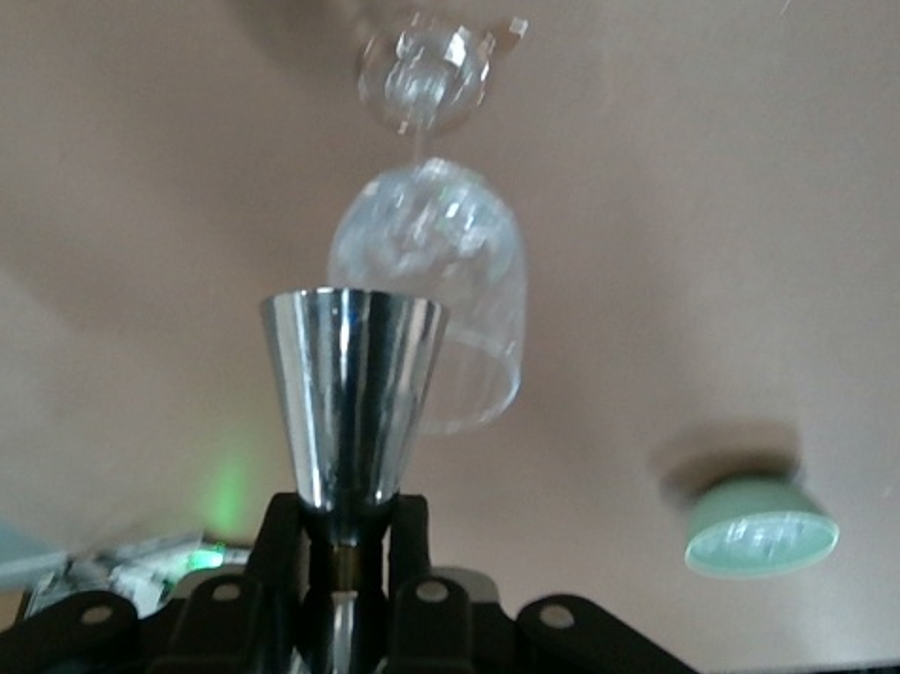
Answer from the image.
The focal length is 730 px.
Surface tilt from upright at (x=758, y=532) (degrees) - 88°
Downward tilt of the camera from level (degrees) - 38°
